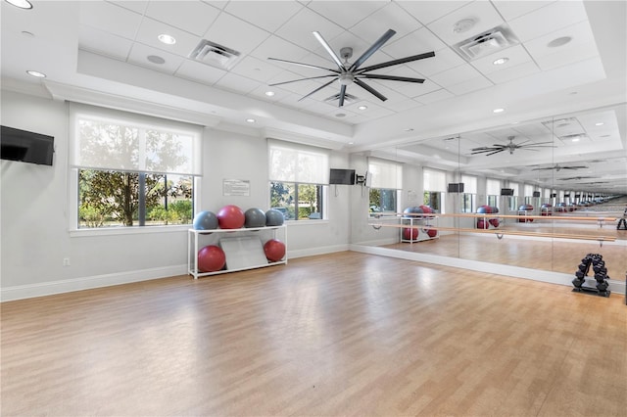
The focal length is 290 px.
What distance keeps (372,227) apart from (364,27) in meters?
5.67

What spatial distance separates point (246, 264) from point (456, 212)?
4.82 metres

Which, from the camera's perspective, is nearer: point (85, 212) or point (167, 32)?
point (167, 32)

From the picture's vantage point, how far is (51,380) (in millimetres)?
2346

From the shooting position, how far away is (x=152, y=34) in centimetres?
375

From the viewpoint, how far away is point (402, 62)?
11.6ft

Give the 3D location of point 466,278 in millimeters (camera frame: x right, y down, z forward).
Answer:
(2867, 1310, 5516)

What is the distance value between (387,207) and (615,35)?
18.0 feet

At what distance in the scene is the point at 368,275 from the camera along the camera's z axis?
5.81 meters

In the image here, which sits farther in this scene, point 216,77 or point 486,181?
point 486,181

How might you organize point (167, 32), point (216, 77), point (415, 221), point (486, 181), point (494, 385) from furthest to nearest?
point (415, 221) → point (486, 181) → point (216, 77) → point (167, 32) → point (494, 385)

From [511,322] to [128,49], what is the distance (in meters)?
6.08

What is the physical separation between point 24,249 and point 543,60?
8079mm

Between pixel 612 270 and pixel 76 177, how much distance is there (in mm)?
8796

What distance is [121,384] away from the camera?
7.51ft

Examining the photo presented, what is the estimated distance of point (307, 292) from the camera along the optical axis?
15.4ft

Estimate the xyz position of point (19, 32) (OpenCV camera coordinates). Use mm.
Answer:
(-3142, -1877, 3148)

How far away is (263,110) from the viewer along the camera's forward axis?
602cm

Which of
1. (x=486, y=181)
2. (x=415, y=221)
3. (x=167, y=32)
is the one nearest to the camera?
(x=167, y=32)

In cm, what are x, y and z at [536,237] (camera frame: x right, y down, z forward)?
(422, 55, 558)

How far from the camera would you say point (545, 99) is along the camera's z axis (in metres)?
4.82

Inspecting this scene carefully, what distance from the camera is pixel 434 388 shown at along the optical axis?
2.24 meters

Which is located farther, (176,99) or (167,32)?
(176,99)
